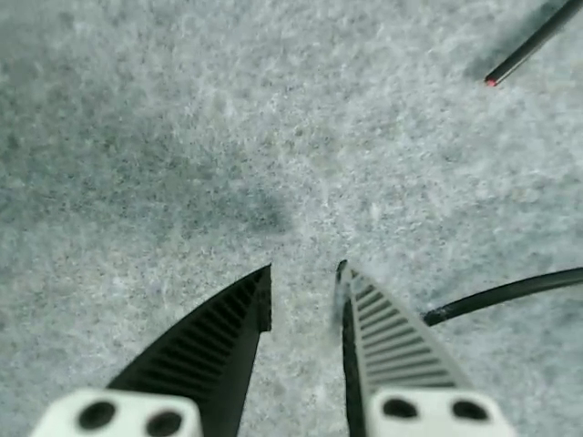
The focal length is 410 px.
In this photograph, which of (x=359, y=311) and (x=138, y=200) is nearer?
(x=359, y=311)

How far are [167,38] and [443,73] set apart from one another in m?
0.080

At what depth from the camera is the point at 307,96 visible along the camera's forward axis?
0.123 meters

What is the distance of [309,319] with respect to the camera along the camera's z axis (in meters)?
0.154

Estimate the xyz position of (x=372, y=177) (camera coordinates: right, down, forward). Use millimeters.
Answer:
(26, -13, 133)

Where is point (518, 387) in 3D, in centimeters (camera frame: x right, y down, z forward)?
(9.1, 6.7, 16.4)

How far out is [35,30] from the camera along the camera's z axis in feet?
0.392

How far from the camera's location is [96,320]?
15.9cm

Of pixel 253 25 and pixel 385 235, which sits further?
pixel 385 235

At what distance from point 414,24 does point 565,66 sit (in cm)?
4.5

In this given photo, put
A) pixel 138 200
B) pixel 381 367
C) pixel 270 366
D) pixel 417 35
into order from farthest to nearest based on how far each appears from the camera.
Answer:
pixel 270 366 > pixel 138 200 > pixel 417 35 > pixel 381 367

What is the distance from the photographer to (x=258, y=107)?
12.5 centimetres

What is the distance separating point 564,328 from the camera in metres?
0.153

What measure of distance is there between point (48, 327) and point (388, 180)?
140 mm

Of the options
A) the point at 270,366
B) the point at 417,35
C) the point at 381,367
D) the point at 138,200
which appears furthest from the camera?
the point at 270,366

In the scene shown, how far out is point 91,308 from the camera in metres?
0.157

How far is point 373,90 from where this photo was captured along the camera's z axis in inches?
4.82

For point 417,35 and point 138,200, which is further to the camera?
point 138,200

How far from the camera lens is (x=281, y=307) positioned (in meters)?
0.153

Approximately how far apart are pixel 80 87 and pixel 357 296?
10.3 centimetres

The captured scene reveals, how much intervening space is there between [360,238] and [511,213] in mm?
49

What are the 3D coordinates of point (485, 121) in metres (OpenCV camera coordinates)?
(0.059, -0.029, 0.125)
